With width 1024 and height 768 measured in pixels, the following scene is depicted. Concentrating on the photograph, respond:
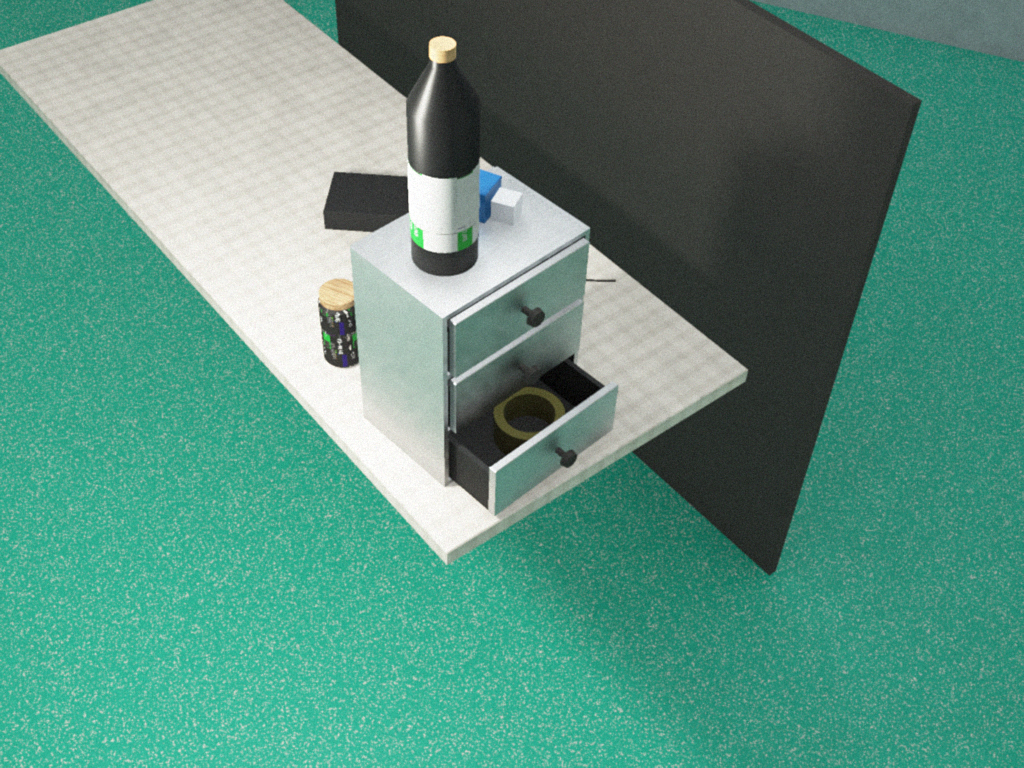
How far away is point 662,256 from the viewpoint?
2430 millimetres

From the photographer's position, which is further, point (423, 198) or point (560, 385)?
point (560, 385)

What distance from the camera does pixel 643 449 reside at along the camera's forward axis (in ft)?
9.20

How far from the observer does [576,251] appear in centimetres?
167.9

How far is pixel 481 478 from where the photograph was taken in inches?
68.22

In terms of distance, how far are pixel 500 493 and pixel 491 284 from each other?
0.30 metres

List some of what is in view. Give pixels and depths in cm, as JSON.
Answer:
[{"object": "bottle", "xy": [443, 165], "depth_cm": 149.1}, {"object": "jar", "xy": [338, 323], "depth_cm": 188.5}]

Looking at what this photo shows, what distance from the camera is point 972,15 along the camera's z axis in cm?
400.8

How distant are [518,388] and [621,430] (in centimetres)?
20.4

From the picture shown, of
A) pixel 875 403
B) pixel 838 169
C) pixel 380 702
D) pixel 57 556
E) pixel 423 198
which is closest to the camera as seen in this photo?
pixel 423 198

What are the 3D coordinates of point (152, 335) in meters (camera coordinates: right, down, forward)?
(-0.874, -0.118, 3.061)

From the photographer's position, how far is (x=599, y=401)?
179.3 centimetres

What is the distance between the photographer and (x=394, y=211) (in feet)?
7.12

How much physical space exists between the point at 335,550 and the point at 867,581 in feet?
3.65

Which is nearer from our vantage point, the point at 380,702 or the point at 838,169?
the point at 838,169

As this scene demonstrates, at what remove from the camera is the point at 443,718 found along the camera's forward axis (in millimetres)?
2375

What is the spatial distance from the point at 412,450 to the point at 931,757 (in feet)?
4.02

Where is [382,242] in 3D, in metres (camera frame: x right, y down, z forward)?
(-0.171, -0.187, 1.661)
